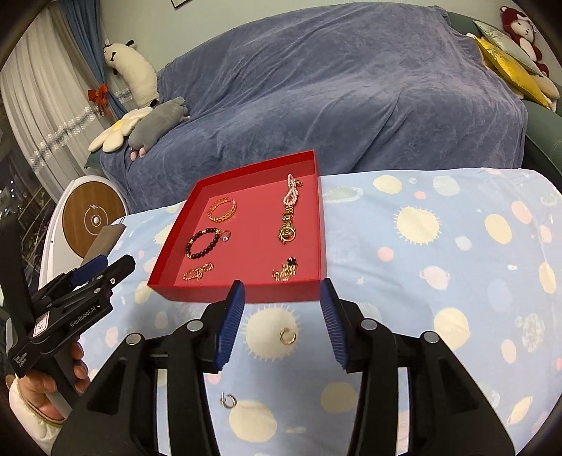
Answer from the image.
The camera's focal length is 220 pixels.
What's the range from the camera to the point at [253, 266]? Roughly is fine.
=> 287mm
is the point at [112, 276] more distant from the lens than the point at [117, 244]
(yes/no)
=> No
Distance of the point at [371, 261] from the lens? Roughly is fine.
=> 236mm
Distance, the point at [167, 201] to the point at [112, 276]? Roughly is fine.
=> 1021mm
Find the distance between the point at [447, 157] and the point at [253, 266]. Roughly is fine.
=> 769mm
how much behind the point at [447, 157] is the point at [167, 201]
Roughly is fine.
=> 453mm
